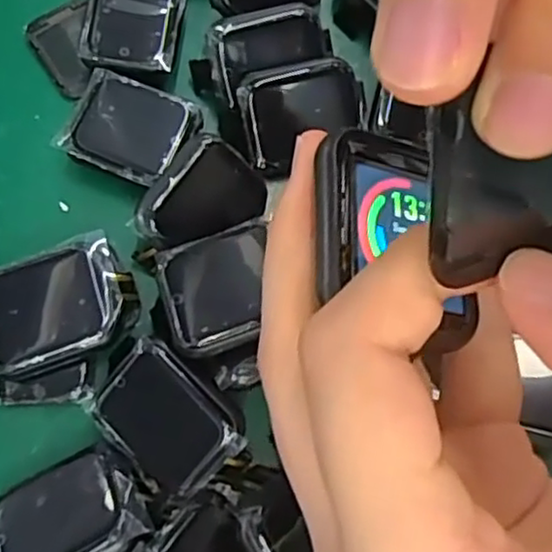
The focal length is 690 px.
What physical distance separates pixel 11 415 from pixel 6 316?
0.111 feet

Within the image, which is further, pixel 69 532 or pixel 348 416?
pixel 69 532

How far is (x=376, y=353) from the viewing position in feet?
0.36

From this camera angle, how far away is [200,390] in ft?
0.69

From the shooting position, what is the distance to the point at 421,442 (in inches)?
4.19

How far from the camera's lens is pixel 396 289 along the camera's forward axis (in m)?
0.11

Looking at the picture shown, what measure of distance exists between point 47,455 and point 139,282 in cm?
6.2

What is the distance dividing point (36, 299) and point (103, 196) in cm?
4.8

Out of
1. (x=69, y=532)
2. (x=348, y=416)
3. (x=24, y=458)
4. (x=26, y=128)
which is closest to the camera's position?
(x=348, y=416)

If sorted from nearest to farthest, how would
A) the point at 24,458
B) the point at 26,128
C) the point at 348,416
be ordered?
the point at 348,416 → the point at 24,458 → the point at 26,128

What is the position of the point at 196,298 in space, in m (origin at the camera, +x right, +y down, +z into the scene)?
(-0.025, 0.006, 0.212)

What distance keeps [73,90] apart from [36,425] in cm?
12.1

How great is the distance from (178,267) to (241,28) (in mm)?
90

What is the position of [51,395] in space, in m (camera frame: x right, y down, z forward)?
(-0.073, 0.038, 0.223)

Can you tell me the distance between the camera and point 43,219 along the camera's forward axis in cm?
24.2

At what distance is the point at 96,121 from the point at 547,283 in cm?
17.1

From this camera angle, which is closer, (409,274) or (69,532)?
(409,274)

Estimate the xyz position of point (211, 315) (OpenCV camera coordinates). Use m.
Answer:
(-0.020, 0.011, 0.210)

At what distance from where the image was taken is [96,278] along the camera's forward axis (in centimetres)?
21.9

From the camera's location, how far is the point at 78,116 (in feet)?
0.76

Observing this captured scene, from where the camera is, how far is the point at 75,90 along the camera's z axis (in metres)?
0.25

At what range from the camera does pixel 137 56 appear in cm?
24.1

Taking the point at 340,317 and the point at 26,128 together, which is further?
the point at 26,128
